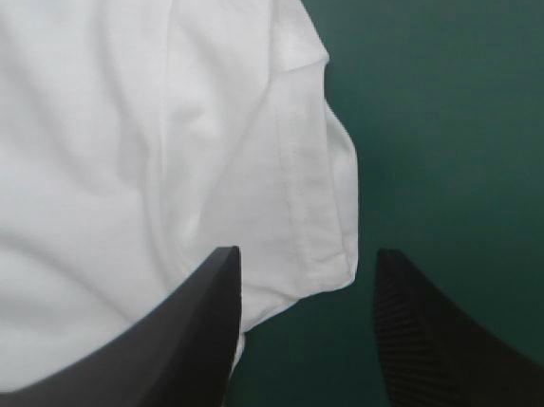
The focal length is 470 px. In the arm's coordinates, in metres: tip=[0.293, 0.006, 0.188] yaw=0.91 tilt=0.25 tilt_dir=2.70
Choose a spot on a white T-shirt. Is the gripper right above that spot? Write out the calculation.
White T-shirt: pixel (172, 133)
Spot straight below the gripper: (317, 197)
Offset right in the picture: about -0.072 m
Offset up in the picture: about 0.030 m
Picture right, in the arm's axes = (cos(yaw), sin(yaw)) = (cos(0.91), sin(0.91)) = (0.614, 0.790)
Picture up, in the arm's axes = (-sin(yaw), cos(yaw)) = (-0.790, 0.614)
Move = offset right * picture right + offset up * picture up = -0.072 * (0.614, 0.790) + 0.030 * (-0.790, 0.614) = (-0.068, -0.038) m
Goal = tip + move = (0.293, 0.006) + (-0.068, -0.038) = (0.225, -0.032) m
Distance to move = sqrt((-0.068)^2 + (-0.038)^2) = 0.078 m
Lined up (within 0.02 m)? 0.078 >= 0.02, so no
